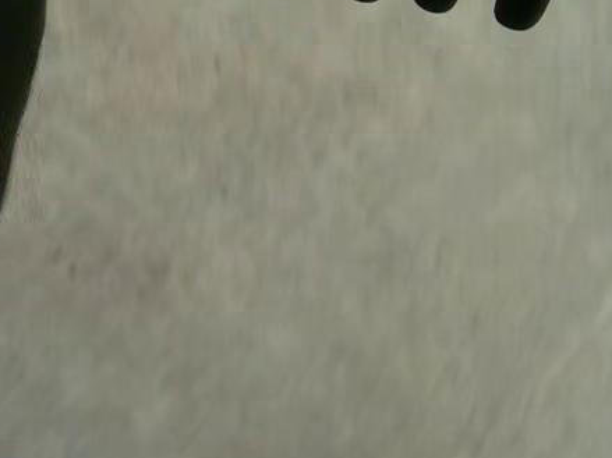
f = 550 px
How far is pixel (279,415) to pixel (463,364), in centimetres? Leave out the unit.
24.8

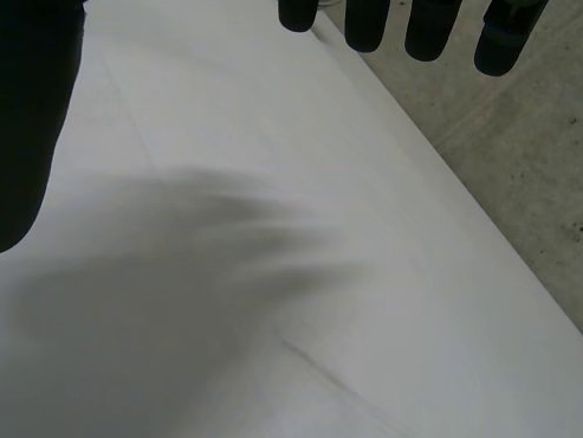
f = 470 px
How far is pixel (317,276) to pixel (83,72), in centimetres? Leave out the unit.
15.4

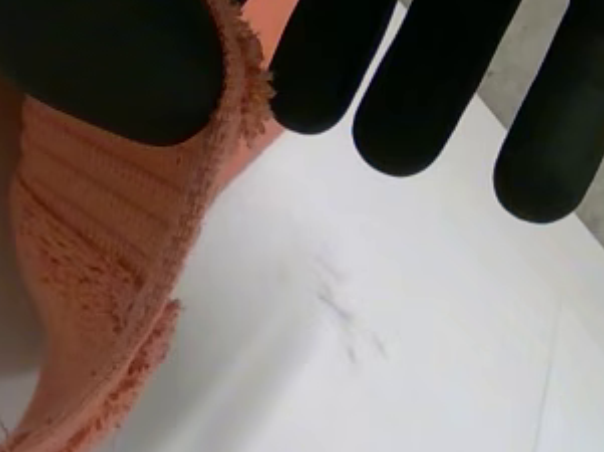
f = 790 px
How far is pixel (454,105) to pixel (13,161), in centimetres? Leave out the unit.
14.2

